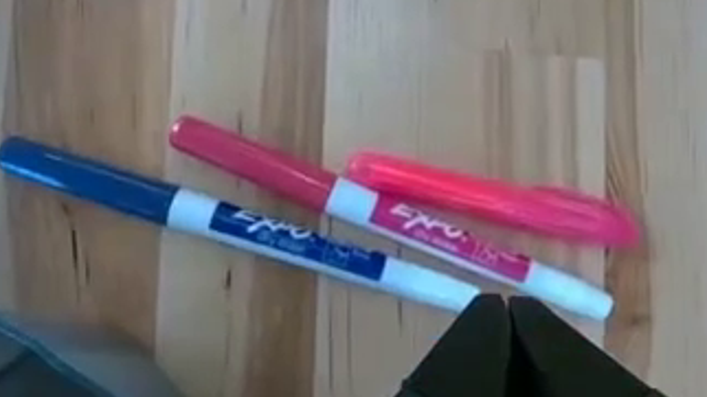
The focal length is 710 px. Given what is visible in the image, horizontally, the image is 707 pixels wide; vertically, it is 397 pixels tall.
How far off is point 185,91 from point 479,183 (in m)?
0.089

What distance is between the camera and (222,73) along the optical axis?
0.701 ft

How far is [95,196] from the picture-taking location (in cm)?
20.2

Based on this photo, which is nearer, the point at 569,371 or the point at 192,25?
the point at 569,371

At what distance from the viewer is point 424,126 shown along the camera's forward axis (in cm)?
21.4

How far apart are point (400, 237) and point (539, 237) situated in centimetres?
4.3

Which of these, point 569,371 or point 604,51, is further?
point 604,51

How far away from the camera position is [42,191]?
0.208 meters

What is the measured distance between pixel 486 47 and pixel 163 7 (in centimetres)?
9.6

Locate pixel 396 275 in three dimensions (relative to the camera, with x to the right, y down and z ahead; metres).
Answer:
(0.013, 0.022, 0.201)

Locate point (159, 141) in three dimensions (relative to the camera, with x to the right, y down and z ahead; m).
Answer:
(-0.054, -0.016, 0.211)

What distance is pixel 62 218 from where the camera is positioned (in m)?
0.208

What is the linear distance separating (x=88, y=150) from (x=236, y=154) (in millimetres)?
41

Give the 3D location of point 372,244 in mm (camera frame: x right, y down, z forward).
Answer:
(6, 14, 210)

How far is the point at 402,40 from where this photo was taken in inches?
8.54

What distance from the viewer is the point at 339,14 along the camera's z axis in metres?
0.217

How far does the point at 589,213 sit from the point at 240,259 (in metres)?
0.103

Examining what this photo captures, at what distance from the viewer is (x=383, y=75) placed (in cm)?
21.6

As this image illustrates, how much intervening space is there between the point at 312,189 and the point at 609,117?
96 mm

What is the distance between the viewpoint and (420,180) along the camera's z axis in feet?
0.674
